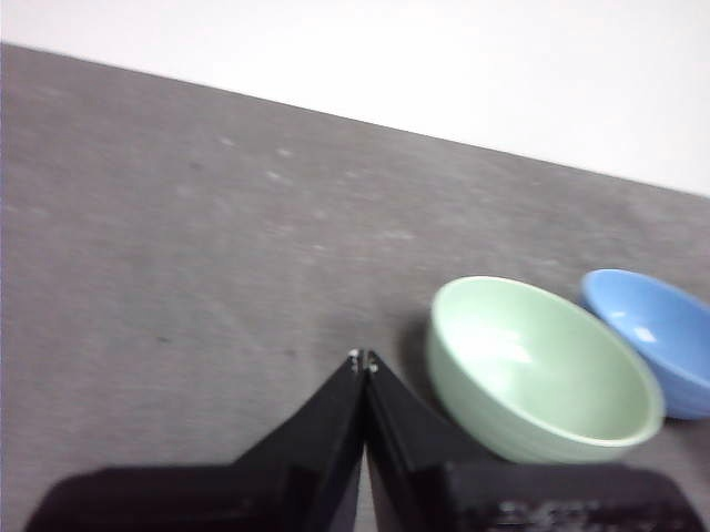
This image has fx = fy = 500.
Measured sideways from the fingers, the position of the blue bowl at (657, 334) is 24.8 cm to the right.
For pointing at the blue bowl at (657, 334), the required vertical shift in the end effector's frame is down.
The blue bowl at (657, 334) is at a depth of 42.7 cm.
